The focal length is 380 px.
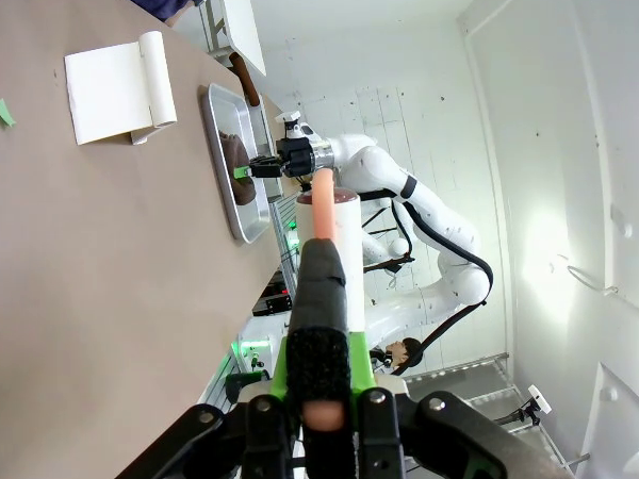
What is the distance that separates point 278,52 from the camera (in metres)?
3.92

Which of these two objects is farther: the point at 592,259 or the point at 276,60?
the point at 276,60

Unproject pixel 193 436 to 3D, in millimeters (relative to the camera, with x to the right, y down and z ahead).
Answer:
(-32, 49, 85)

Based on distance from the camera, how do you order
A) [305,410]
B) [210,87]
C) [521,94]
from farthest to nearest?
[521,94] → [210,87] → [305,410]

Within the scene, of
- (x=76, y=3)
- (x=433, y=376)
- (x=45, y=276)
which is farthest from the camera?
(x=433, y=376)

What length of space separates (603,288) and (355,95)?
3.02 metres

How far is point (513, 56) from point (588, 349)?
237.7cm

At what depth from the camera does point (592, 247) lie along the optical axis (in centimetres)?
216.3

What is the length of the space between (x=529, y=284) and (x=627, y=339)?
5.050 ft

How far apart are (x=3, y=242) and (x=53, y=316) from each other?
78 mm

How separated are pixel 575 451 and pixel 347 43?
461.4 cm

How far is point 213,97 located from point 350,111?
132.11 inches

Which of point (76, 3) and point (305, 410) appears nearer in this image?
point (305, 410)

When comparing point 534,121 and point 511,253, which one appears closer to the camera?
point 534,121

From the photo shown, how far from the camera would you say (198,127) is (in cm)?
70.6

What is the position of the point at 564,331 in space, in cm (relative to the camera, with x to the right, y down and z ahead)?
(204.7, 74.5, 269.2)

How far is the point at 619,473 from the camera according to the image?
5.865 feet

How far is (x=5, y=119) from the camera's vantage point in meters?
0.23

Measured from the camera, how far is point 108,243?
14.52 inches

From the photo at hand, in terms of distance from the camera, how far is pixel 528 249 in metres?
3.25

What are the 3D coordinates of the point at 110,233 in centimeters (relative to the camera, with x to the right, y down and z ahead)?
(-22.7, -0.9, 37.6)

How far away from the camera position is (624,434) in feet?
5.91

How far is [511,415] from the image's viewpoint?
662 mm
